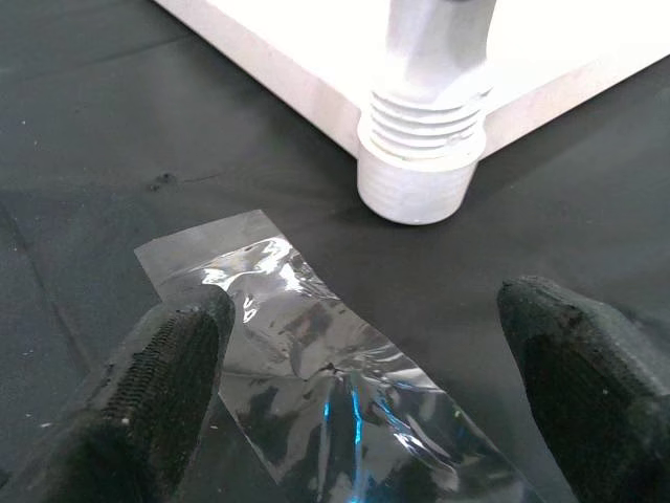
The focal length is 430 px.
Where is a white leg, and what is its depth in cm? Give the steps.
Location: (422, 138)
Opposite edges: (369, 104), (483, 115)
Span in the image = sqrt((483 - 369)^2 + (115 - 104)^2) = 115 px
Actual span: about 4.1 cm
Depth = focal length * actual span / span in the image = 430 * 4.1 / 115 = 15.3 cm
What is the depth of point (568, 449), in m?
0.074
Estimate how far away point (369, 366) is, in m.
0.139
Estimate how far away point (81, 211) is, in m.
0.192
